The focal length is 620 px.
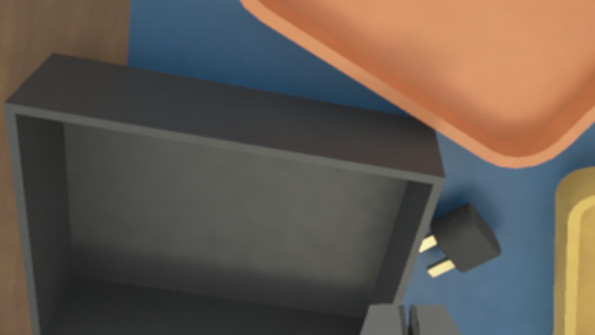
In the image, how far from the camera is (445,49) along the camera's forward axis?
303 millimetres

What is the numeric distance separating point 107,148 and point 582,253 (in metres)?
0.29

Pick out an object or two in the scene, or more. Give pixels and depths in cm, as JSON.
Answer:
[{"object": "plug", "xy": [461, 241], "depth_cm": 34.7}, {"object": "bin", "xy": [212, 216], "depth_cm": 37.3}, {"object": "tray", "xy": [482, 14], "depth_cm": 29.1}]

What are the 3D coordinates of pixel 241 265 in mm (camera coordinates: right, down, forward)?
(-35, 62, 394)

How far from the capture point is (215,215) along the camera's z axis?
0.37m

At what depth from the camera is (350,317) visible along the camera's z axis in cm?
41.2

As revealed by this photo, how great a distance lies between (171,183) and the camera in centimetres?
36.2

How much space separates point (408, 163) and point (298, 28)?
0.265ft

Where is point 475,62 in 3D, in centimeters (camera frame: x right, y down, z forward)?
(8.9, -5.3, 30.5)

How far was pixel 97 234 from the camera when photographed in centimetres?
38.7

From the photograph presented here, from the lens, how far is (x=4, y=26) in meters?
0.32

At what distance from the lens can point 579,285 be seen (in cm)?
38.4

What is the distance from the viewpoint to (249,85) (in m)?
0.33
